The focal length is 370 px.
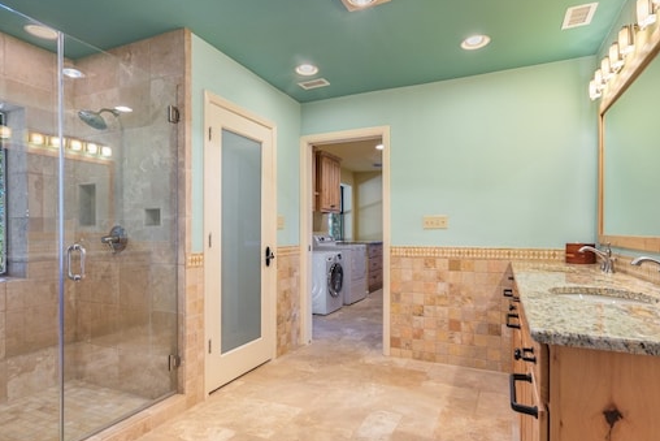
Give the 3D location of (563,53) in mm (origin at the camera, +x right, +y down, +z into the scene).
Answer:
(1650, -1174, 2643)

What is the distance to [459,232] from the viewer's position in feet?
10.0

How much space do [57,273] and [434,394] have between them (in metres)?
2.68

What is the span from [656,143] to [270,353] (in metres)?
2.85

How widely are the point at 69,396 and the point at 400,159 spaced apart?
9.74 feet

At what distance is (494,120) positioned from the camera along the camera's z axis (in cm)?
295

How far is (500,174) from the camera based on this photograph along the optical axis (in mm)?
2929

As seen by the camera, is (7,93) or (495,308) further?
(495,308)

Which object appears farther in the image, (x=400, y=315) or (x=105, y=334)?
(x=400, y=315)

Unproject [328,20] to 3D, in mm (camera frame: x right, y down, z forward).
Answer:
(-11, -1168, 2188)

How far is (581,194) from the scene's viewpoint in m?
2.70

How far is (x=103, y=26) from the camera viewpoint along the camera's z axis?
89.7 inches

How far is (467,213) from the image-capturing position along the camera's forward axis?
3.03 metres

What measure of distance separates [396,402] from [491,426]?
563 mm

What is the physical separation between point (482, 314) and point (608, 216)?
3.64ft

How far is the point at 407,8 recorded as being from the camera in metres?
2.07

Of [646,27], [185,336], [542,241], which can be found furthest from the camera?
[542,241]

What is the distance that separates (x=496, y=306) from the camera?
2.90 meters

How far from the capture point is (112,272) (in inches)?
100

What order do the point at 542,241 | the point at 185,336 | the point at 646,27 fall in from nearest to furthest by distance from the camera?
the point at 646,27
the point at 185,336
the point at 542,241

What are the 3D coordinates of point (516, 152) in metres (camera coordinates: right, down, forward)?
(1.45, -0.52, 2.88)

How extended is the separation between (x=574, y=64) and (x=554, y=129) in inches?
18.8
